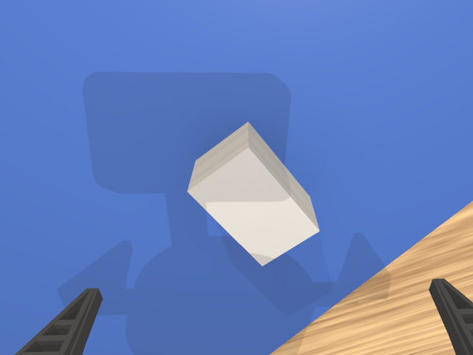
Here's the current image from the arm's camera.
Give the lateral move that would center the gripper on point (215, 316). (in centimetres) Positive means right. -2.5
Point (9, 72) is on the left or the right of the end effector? left
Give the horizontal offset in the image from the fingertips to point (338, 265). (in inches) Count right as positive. 1.4
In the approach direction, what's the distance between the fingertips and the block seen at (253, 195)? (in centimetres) 3.5
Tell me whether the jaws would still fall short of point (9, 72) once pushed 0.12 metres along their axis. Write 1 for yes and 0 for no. 0
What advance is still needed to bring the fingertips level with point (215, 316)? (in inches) 1.9
